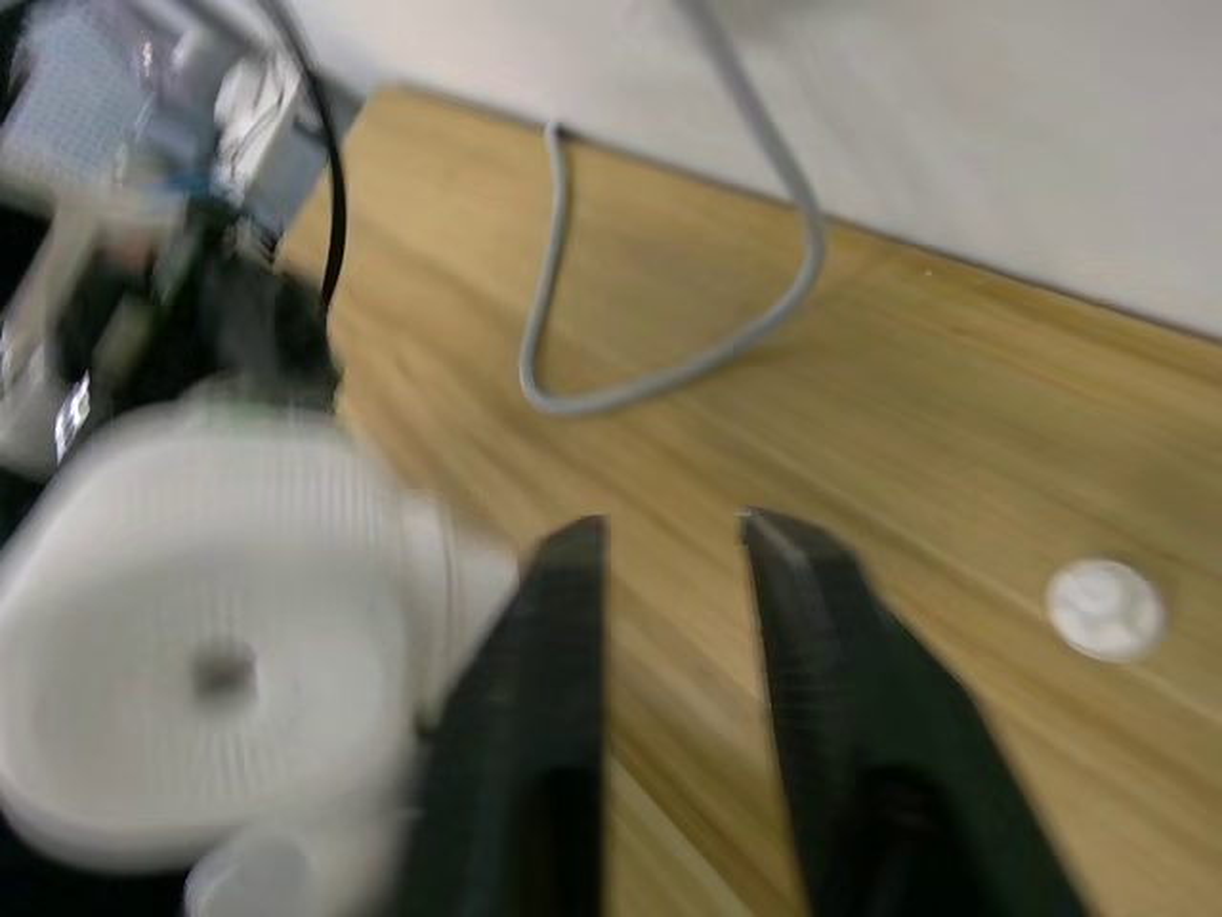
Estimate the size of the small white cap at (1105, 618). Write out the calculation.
Actual size ≈ 3.0 cm
Opposite edges: (1105, 558), (1105, 660)
Apparent size = 660 − 558 = 102 px
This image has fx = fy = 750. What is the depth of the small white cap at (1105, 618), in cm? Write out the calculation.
Distance from the camera = focal length × actual size ÷ apparent size = 750 × 3.0 ÷ 102 = 22.1 cm
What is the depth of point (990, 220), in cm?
24.7
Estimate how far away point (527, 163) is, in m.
0.479
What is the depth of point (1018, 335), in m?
0.267
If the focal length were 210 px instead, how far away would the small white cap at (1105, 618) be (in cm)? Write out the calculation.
Distance from the camera = focal length × actual size ÷ apparent size = 210 × 3.0 ÷ 102 = 6.2 cm
